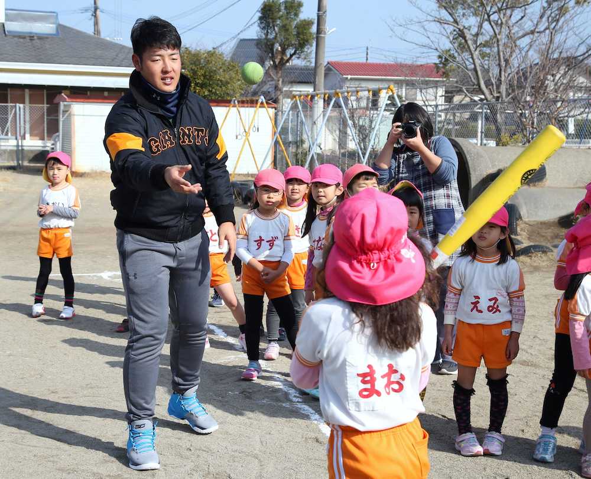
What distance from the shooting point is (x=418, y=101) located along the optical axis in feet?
88.7

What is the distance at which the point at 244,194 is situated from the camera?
16656mm

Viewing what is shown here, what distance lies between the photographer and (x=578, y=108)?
1673 centimetres

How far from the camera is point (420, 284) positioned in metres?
2.34

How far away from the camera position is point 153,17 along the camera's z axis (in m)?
3.63

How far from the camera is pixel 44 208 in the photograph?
691 centimetres

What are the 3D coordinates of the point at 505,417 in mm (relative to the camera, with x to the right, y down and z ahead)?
(1384, 1172, 4402)

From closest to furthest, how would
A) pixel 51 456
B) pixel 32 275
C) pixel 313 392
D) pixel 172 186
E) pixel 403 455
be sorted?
pixel 403 455 < pixel 172 186 < pixel 51 456 < pixel 313 392 < pixel 32 275

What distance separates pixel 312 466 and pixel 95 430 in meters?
1.37

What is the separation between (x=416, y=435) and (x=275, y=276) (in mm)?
2864

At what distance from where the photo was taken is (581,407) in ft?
15.1

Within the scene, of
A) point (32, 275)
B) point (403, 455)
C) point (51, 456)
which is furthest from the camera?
point (32, 275)

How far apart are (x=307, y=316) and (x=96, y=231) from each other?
38.2 feet

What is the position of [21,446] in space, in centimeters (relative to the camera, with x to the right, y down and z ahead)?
(-155, 118, 379)

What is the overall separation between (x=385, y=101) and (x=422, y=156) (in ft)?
30.8

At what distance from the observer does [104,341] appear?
20.4ft

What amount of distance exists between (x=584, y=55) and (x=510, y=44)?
8.01 ft

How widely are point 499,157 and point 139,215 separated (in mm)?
9980

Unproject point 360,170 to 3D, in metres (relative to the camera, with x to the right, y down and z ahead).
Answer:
(0.43, -0.45, 4.39)

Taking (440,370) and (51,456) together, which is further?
(440,370)

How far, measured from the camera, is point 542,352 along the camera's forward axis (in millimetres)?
5824

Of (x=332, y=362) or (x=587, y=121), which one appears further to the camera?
(x=587, y=121)

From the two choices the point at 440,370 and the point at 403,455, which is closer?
the point at 403,455
